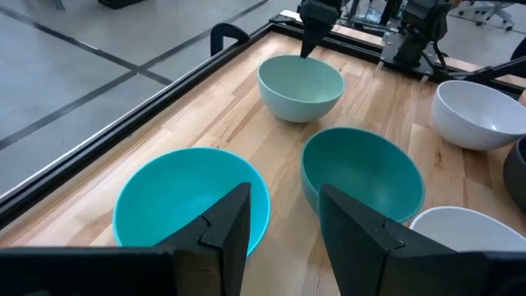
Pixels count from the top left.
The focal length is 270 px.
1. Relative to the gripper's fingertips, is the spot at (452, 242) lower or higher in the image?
lower
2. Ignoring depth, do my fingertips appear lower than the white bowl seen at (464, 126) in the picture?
yes
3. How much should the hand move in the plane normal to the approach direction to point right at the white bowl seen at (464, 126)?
30.6 cm right, 5.1 cm down
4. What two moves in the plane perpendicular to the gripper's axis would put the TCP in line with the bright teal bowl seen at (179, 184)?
11.1 cm left, 8.9 cm down
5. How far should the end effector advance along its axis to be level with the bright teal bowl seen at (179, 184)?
about 18.3 cm
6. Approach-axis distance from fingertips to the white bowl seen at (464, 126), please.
about 31.1 cm
